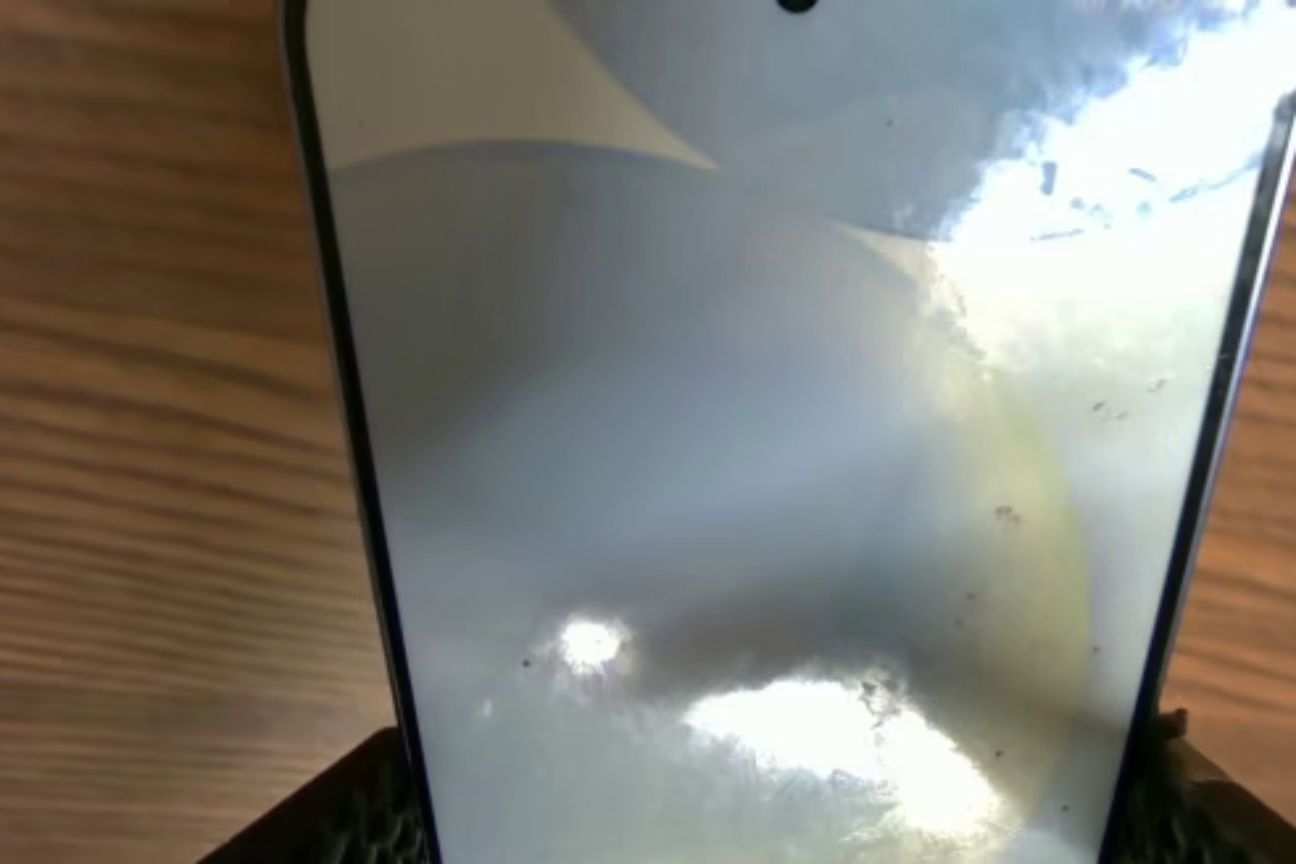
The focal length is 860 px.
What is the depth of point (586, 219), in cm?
6.7
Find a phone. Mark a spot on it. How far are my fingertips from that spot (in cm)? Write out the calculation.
Where the fingertips would meet: pixel (728, 779), depth ~ 9.5 cm
Phone: pixel (796, 264), depth ~ 6.7 cm
Ahead = object depth - fingertip depth = 6.7 - 9.5 = -2.8 cm
Right of the fingertips ~ 0.6 cm
Down from the fingertips ~ -5.0 cm
Distance = sqrt(ahead**2 + right**2 + down**2) = sqrt((-2.8)**2 + 0.6**2 + (-5.0)**2) = 5.8 cm
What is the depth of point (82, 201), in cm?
12.7
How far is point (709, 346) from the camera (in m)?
0.070
